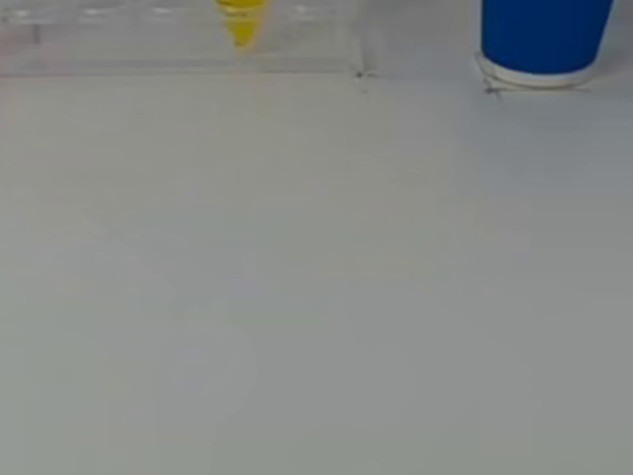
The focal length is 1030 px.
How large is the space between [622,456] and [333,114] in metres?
0.25

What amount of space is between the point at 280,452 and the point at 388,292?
0.313ft

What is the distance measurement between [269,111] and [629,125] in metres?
0.17

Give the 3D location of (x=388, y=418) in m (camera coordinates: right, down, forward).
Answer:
(0.022, 0.058, 0.325)

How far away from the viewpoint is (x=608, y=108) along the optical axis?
1.731 ft

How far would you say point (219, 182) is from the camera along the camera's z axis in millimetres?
455

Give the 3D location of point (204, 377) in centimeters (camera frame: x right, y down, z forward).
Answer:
(-3.8, 4.7, 34.0)

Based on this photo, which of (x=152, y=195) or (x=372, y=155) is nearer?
(x=152, y=195)

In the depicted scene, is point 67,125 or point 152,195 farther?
point 67,125

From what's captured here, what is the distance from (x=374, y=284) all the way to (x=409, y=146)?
11.7 centimetres

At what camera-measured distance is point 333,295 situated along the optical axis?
1.256 ft

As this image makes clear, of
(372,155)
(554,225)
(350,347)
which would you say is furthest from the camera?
(372,155)

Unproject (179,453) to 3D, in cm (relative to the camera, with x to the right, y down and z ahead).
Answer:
(-4.2, 6.6, 30.7)

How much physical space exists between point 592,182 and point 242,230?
6.13 inches

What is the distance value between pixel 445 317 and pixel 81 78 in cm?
26.7

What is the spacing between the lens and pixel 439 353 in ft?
1.16

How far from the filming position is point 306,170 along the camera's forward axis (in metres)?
0.47

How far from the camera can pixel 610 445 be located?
31.7 centimetres

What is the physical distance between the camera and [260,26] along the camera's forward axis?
1.825 feet

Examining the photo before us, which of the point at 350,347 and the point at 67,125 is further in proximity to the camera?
the point at 67,125

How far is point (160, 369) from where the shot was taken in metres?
0.34

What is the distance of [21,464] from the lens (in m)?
0.30

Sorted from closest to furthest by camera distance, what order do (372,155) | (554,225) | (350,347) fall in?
1. (350,347)
2. (554,225)
3. (372,155)
